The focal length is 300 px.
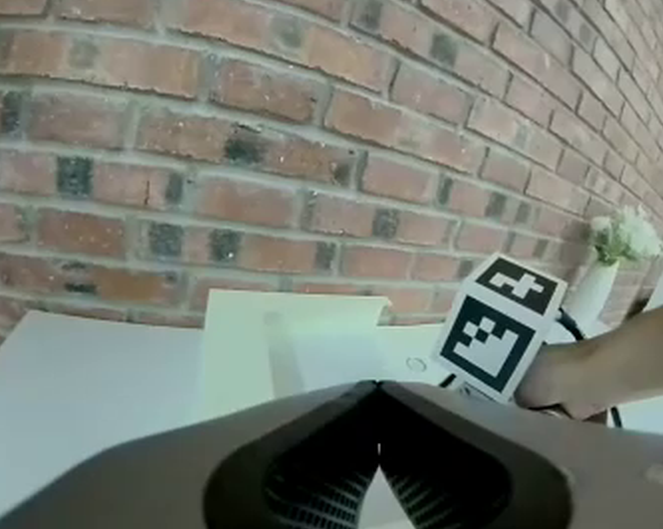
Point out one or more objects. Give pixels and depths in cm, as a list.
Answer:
- folder (259, 335): 33.2 cm

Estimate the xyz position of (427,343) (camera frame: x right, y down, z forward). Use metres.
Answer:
(0.149, 0.128, 0.456)

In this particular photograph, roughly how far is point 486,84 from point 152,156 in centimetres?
42.3

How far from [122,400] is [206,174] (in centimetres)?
24.2

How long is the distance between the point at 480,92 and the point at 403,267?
0.277 metres

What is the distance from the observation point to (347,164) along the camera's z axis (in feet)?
1.119

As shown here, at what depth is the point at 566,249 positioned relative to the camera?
559 millimetres

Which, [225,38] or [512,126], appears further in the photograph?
[512,126]

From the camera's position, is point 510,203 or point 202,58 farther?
point 510,203

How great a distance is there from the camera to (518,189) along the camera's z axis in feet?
1.428

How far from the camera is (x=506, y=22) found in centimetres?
29.5

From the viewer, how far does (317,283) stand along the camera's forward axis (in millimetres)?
405

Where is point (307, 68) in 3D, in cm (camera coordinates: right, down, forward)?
(-3.1, -20.4, 27.9)

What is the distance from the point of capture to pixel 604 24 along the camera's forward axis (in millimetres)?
320

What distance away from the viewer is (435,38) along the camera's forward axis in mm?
290

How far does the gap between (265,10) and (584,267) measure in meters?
0.873

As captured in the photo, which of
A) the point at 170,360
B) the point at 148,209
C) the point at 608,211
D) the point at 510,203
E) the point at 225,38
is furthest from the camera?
the point at 608,211

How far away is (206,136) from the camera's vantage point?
0.287 m
